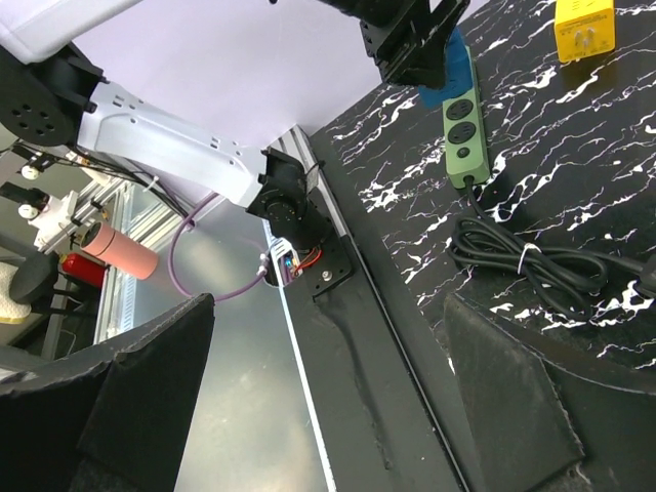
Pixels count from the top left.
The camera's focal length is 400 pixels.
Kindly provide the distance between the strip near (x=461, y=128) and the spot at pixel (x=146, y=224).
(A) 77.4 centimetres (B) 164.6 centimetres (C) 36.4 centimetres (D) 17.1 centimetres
A

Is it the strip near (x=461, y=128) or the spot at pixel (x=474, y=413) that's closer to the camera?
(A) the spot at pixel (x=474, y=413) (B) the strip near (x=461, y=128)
A

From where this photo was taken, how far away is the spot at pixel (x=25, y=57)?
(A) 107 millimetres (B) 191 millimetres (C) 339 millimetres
C

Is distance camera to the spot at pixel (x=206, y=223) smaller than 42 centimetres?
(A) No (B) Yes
A

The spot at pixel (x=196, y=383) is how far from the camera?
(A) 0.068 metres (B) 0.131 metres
B

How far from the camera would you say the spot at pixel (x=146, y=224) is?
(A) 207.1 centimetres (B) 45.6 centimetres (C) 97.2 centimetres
C

